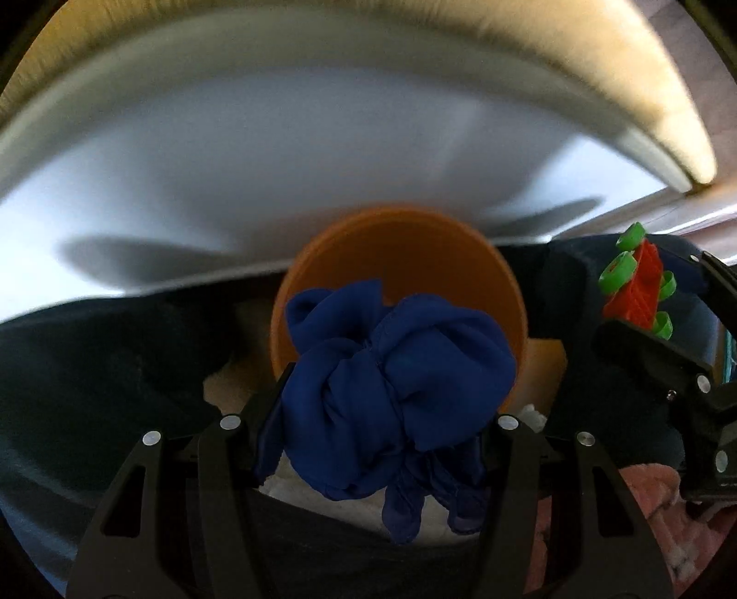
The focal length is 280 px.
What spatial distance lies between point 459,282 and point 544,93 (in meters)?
0.23

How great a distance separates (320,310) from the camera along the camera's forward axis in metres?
0.11

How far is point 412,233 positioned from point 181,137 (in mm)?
211

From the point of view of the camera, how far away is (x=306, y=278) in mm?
228

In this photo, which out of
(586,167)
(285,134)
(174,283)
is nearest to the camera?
(285,134)

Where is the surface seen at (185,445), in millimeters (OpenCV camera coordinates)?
(-58, 46, 66)

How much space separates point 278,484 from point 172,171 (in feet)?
0.87

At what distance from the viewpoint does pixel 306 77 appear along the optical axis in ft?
0.28

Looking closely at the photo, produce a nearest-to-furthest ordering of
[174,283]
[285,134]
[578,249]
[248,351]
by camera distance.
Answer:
[285,134]
[578,249]
[174,283]
[248,351]

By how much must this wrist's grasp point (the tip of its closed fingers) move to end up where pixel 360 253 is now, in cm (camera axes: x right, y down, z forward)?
(-0.9, -8.1, 14.8)

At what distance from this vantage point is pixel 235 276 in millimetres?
390

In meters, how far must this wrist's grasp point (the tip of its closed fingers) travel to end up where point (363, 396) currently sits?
0.05

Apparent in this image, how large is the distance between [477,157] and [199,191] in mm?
201

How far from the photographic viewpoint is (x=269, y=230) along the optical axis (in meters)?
0.26

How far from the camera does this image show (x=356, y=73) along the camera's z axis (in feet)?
0.29

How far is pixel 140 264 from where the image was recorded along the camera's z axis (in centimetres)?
24.6

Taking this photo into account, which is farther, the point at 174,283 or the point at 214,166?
the point at 174,283

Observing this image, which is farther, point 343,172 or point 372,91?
point 343,172

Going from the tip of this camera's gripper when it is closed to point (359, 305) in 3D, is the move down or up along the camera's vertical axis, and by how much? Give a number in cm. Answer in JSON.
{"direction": "up", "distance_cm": 3.3}

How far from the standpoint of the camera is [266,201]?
20.3cm

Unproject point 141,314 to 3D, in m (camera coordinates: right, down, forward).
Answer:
(-0.196, 0.013, 0.184)

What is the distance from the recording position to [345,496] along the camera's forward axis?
3.36 inches

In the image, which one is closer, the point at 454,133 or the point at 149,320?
the point at 454,133

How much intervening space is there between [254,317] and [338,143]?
32.5 centimetres

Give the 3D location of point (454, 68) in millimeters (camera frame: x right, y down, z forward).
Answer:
(34, -93, 81)

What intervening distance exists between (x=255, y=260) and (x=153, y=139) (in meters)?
0.26

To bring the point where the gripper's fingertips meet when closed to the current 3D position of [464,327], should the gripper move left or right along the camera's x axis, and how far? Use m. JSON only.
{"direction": "right", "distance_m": 0.029}
